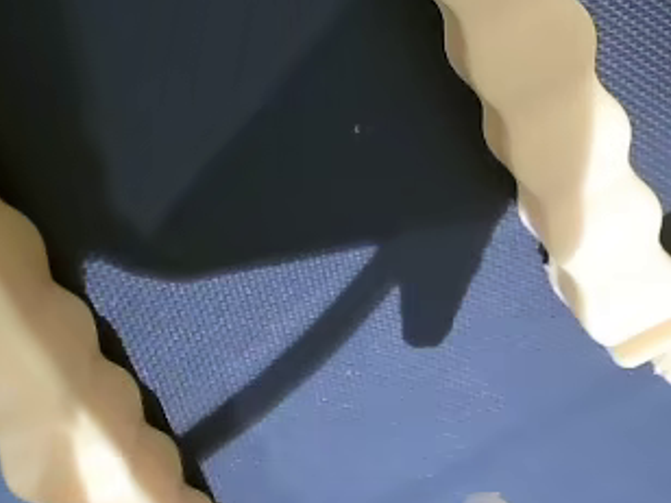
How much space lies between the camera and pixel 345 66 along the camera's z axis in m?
0.078

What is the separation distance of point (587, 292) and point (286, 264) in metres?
0.033

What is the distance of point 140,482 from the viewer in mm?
81

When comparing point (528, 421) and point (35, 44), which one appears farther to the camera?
point (528, 421)

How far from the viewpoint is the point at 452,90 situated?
0.082 m

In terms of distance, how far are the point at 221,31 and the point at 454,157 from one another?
0.029 m

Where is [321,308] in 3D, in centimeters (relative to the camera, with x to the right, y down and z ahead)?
(-0.2, 0.7, 8.9)

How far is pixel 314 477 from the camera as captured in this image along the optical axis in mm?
98

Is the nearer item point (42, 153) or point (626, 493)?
point (42, 153)

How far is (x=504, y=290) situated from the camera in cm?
9.4

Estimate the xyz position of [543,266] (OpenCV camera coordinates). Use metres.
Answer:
(0.026, 0.002, 0.093)

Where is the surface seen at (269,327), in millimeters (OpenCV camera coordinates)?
(-8, 9, 88)

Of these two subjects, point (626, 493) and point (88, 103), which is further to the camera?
point (626, 493)

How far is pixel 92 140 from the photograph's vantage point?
7.5 centimetres

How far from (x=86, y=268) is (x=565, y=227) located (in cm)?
5.0

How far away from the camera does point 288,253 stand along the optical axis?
8.5 centimetres

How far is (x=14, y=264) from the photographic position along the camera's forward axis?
0.071 metres

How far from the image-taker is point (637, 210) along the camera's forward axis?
0.077 m

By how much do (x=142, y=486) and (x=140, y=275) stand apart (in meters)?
0.023

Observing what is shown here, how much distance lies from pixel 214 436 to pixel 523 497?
0.155 feet
